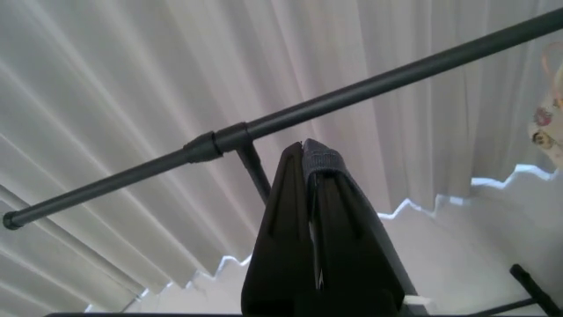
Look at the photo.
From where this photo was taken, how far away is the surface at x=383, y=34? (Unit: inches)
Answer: It's 35.9 in away.
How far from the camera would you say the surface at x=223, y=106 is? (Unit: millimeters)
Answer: 1010 mm.
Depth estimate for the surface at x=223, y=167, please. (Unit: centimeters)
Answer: It's about 116.9 cm away.
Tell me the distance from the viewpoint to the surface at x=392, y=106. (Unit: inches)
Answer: Roughly 43.0 in.
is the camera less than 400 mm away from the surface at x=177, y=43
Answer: No.
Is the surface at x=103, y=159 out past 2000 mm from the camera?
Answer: No.
